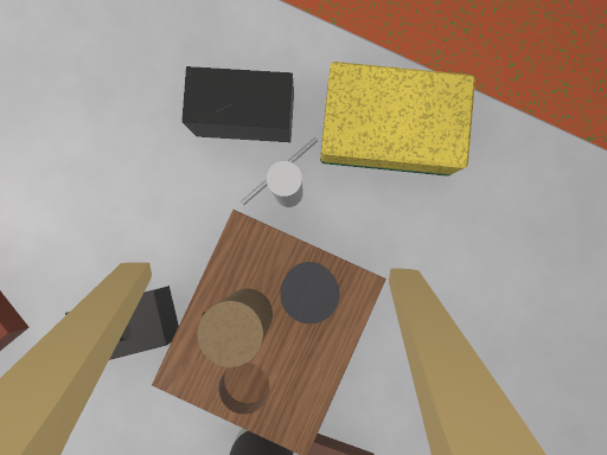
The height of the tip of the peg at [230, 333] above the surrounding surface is 5.9 cm.
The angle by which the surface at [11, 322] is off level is 90 deg.
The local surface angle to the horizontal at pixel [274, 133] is 89 deg.
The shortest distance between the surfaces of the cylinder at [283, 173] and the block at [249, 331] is 1.8 cm.
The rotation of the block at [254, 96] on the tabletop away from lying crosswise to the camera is 4 deg.
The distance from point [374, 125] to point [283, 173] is 7.9 cm.
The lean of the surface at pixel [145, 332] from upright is 90 deg.
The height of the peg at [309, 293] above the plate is 3.3 cm.
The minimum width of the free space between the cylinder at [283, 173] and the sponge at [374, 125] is 2.4 cm.
